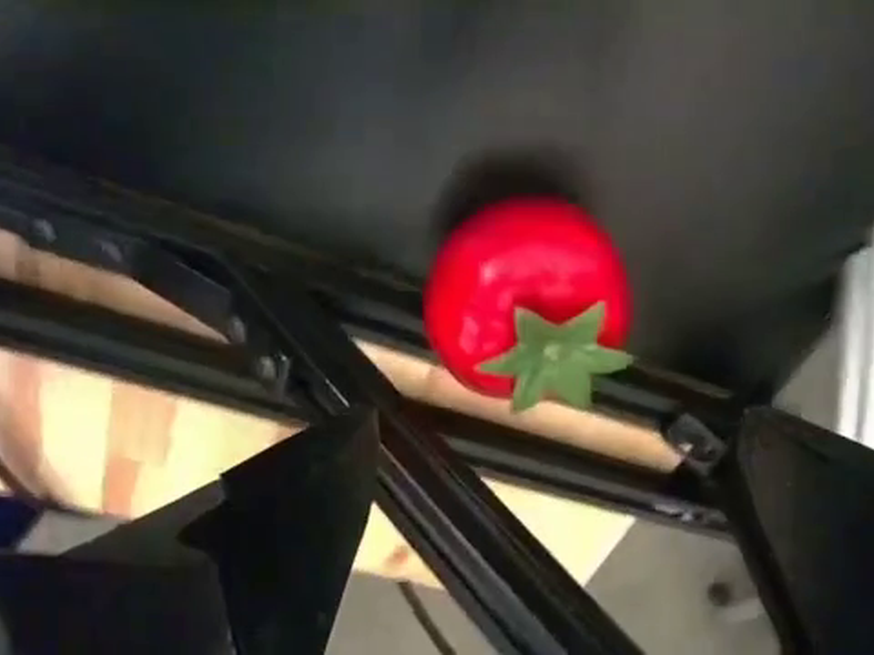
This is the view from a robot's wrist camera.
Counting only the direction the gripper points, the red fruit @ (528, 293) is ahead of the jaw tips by 3 in.
